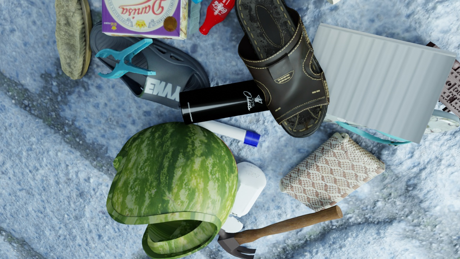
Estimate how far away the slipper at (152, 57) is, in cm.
63.0
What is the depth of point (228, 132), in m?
0.679
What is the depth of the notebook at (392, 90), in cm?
53.6
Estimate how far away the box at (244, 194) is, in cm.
73.0
